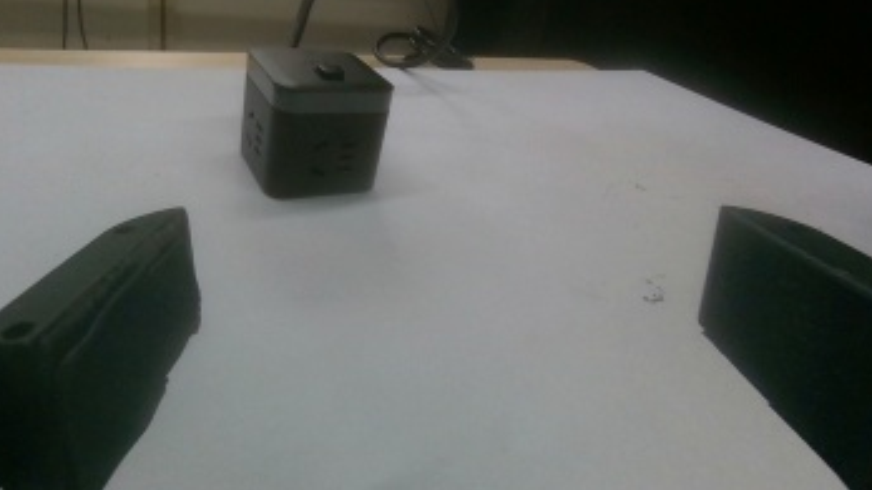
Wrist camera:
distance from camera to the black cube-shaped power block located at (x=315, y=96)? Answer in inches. I'd estimate 9.5 inches.
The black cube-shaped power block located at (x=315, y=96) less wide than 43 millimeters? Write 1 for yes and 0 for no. 0
